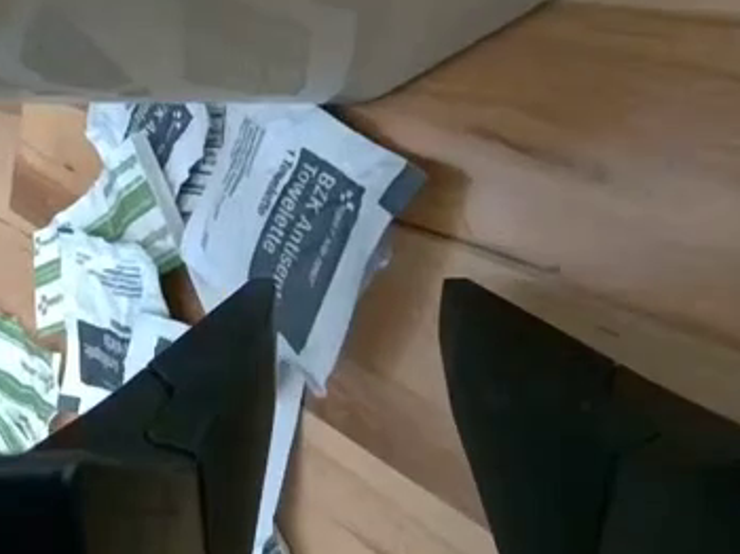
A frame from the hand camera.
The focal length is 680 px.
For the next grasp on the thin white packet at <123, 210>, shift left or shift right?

Left.

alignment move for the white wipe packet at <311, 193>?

0.8cm to the left, 0.7cm up.

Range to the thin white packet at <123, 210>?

18.8cm.

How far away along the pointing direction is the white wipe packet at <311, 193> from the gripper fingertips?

3.0cm.

